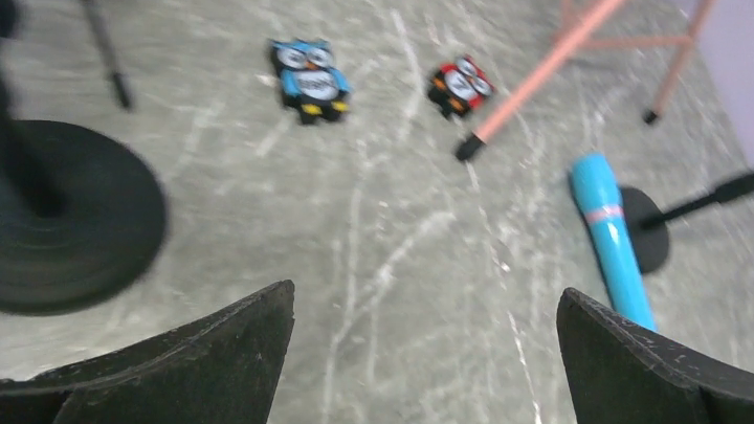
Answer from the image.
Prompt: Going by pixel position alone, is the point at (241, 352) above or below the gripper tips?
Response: below

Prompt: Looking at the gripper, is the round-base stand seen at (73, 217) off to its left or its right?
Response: left

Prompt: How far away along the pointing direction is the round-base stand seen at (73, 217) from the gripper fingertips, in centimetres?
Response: 8.7

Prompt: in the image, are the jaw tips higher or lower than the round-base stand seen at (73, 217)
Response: lower

